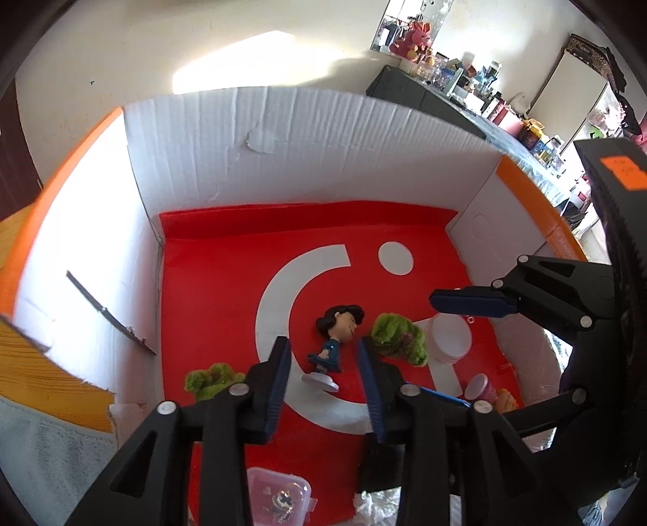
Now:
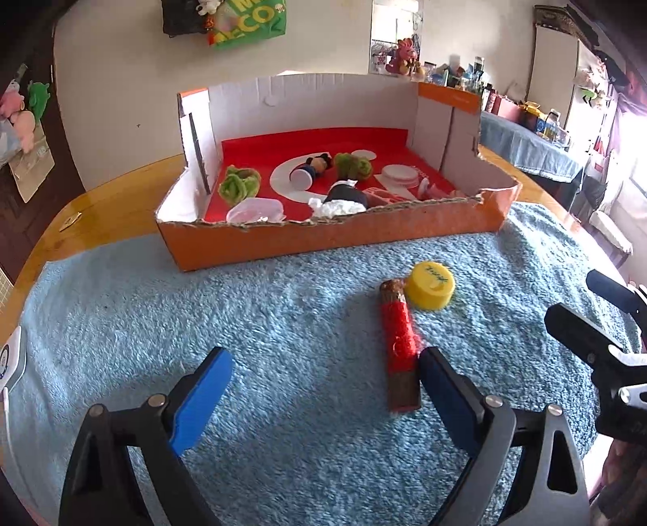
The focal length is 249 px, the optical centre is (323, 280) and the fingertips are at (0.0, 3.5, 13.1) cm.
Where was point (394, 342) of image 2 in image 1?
out of view
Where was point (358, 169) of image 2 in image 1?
[411, 357]
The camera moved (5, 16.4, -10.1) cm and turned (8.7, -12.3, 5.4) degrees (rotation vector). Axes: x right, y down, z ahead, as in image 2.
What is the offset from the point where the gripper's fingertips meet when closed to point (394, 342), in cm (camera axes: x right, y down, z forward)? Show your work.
Match in image 1: out of view, so can't triangulate
Depth ≈ 11.4 cm
Right of the camera ≈ 3.4 cm
Down from the camera ≈ 3.0 cm
Offset = (right, down, depth) − fingertips = (3.4, 3.0, 11.4) − (0.0, 3.5, 13.1) = (3.4, -0.5, -1.7) cm
Would the fingertips close on that exact spot? maybe
